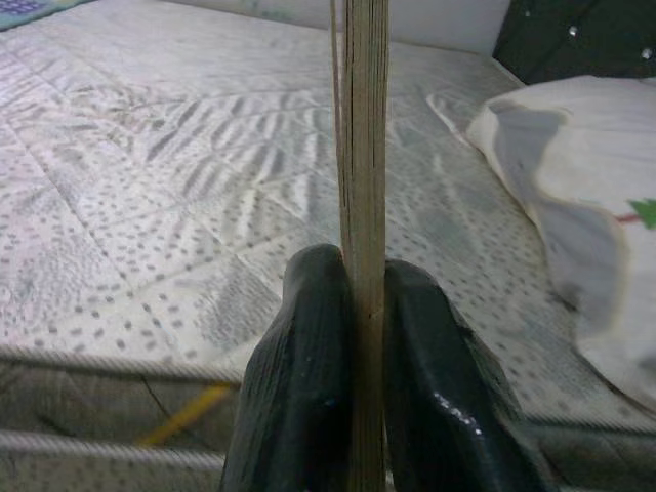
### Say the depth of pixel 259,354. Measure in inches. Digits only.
2.7

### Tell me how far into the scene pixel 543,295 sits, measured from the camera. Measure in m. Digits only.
0.449

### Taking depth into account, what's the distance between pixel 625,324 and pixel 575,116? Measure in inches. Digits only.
11.7

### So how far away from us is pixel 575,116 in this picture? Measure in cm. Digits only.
52.1

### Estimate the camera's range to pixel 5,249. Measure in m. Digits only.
0.376

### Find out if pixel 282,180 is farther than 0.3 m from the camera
Yes.

